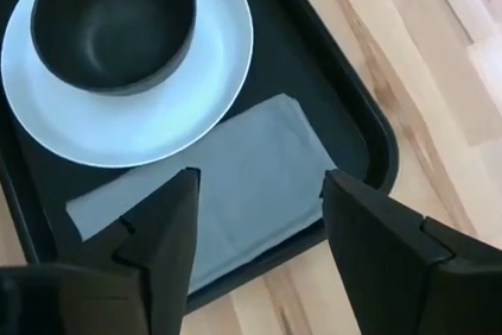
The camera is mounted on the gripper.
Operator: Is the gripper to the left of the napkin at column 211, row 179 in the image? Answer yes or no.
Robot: No.
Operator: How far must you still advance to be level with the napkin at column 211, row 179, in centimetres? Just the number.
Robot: 23.0
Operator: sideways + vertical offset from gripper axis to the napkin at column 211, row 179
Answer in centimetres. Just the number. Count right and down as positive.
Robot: -3.0, 12.3
